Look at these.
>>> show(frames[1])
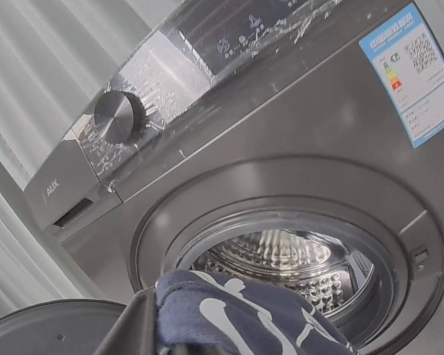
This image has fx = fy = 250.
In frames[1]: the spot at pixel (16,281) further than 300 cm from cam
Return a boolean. False
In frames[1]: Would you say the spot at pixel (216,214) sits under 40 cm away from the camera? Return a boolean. True
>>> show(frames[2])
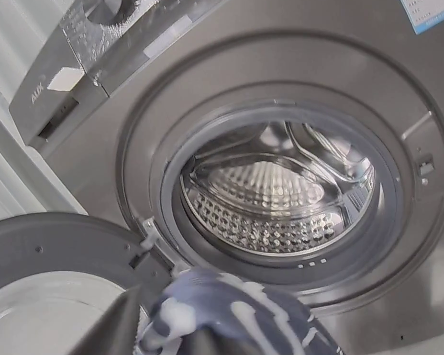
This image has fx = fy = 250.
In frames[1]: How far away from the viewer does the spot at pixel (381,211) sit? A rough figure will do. ~26 cm.
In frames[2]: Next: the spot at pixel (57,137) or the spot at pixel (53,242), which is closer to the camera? The spot at pixel (53,242).
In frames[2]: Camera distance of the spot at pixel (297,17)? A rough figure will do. ~20 cm.
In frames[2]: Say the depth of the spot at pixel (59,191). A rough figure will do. ~120 cm.
